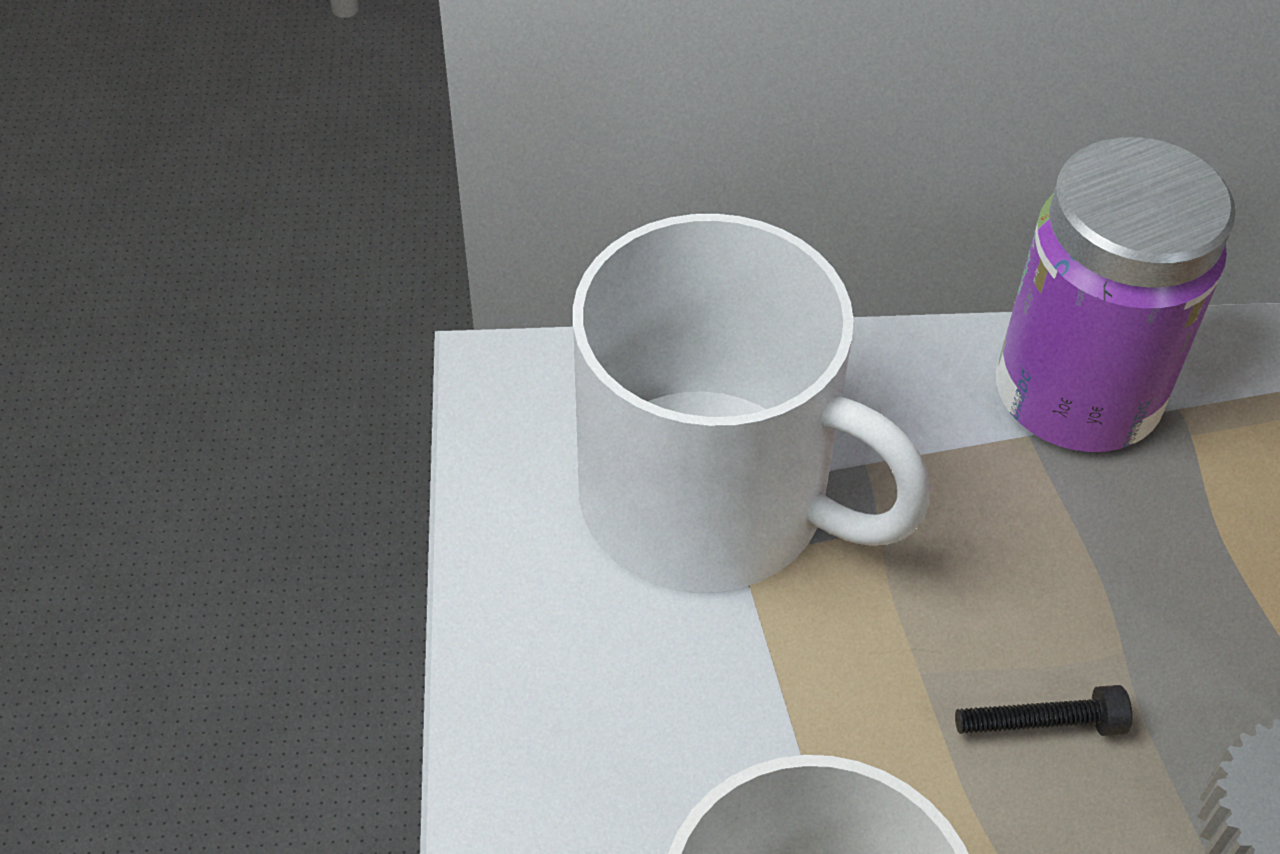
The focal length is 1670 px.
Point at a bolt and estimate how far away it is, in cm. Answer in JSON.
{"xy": [1095, 711], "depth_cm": 51.4}
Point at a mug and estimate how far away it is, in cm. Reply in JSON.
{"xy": [721, 355], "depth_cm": 58.1}
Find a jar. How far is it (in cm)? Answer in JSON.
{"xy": [1114, 292], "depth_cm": 52.1}
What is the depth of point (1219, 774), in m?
0.493
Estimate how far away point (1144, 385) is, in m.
0.553
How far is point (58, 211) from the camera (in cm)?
158.1
